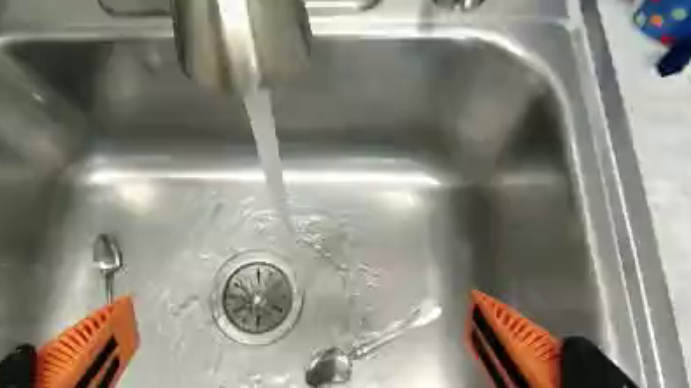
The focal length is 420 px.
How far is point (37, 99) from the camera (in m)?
0.450
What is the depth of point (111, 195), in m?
0.533
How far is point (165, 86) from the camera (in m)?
0.438
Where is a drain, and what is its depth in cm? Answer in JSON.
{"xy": [256, 297], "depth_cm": 51.1}
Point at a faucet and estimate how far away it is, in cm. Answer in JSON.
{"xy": [241, 25], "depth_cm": 14.0}
